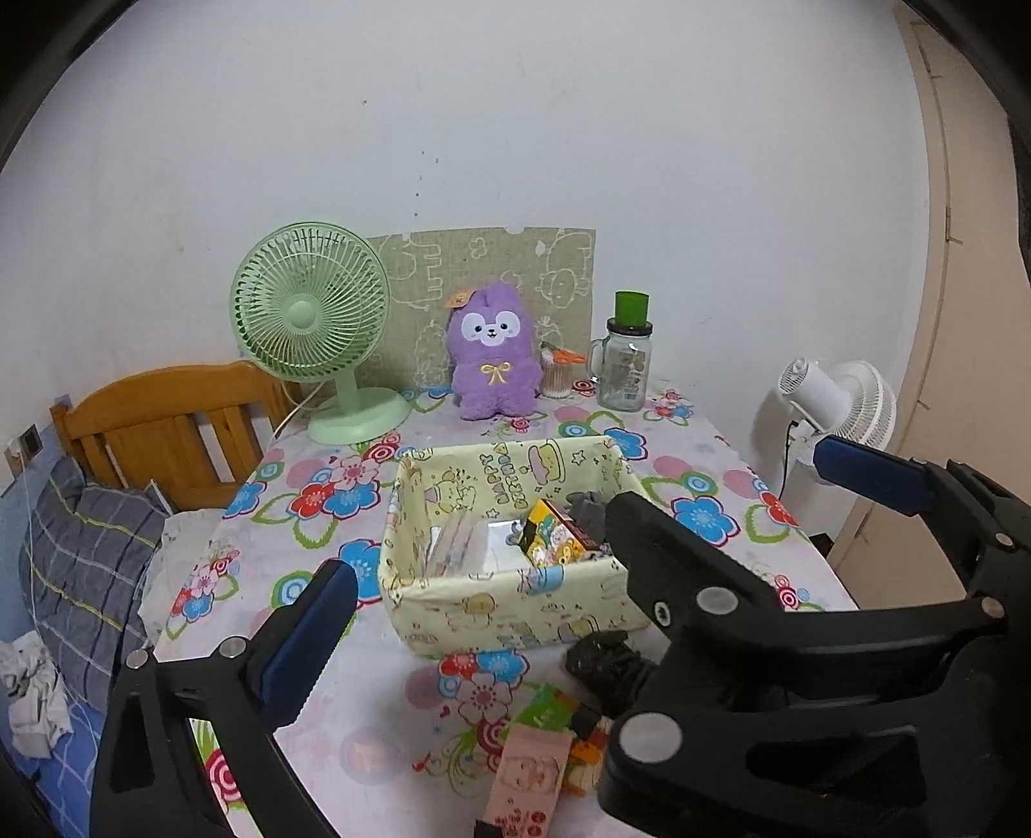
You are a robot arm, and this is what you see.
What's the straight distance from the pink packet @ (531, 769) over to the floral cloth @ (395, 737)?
Around 10.2 centimetres.
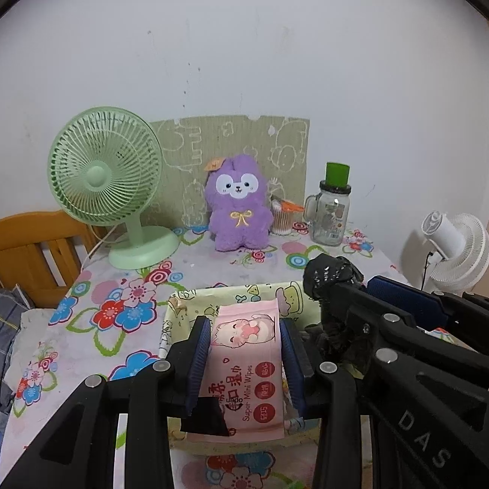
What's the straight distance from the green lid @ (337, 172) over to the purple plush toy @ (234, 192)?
Around 22.0 centimetres.
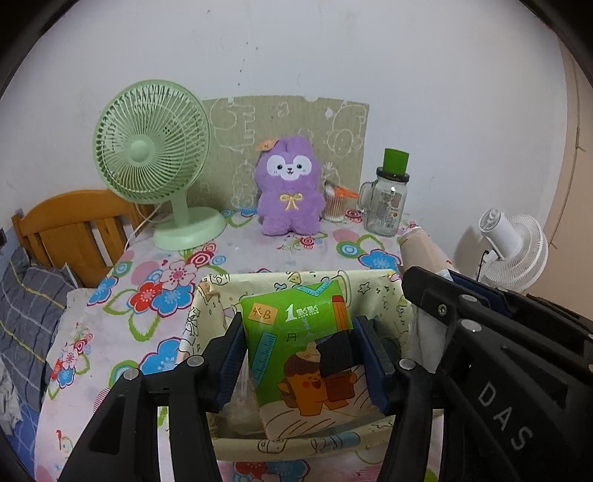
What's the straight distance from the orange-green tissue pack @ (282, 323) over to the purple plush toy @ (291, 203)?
Around 35.6 centimetres.
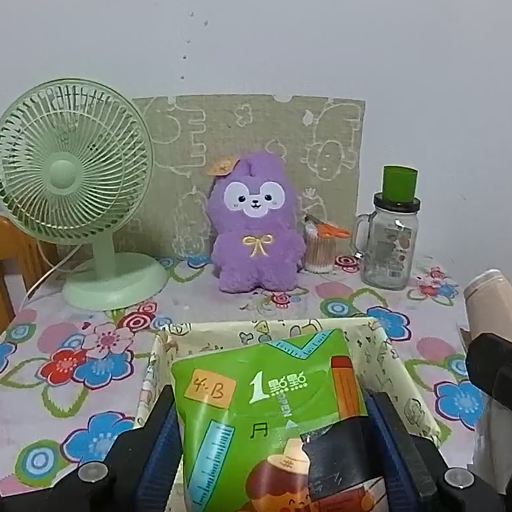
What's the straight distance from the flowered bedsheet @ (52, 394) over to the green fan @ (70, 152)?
Around 27.3 centimetres.
